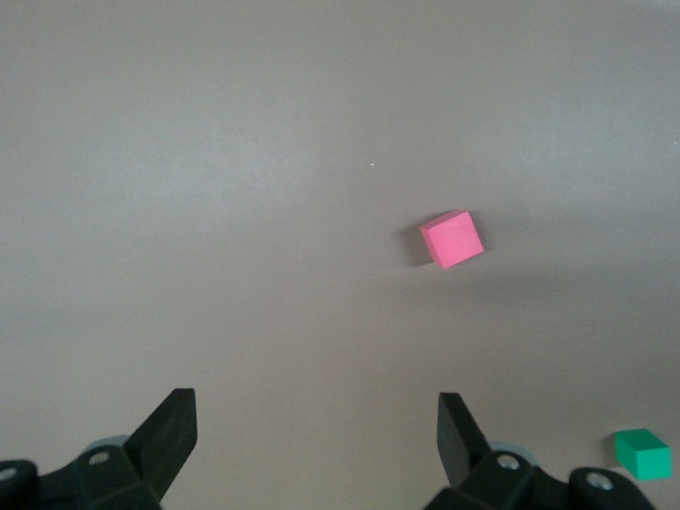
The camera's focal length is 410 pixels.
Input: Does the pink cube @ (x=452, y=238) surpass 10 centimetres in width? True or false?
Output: false
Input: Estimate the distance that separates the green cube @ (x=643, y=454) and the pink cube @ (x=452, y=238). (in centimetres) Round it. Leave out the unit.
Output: 44
